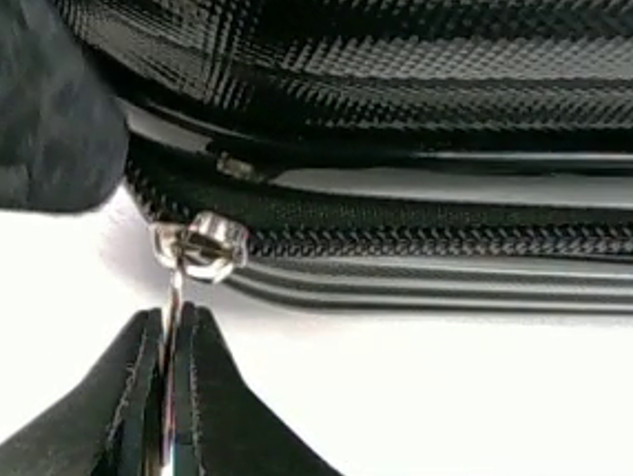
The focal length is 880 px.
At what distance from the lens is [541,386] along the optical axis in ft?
0.75

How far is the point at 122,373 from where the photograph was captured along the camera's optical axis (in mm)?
112

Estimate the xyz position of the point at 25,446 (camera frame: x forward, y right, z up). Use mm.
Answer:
(87, -29, -21)

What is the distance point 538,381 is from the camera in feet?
0.75

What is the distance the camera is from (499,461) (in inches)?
8.80

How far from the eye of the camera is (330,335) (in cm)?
22.9

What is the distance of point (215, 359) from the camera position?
0.12 m

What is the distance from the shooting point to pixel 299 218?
17.3 cm

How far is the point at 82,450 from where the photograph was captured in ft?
0.28

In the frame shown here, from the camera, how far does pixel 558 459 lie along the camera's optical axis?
0.22 metres

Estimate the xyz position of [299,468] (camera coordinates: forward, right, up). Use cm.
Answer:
(8.4, -0.2, -2.2)
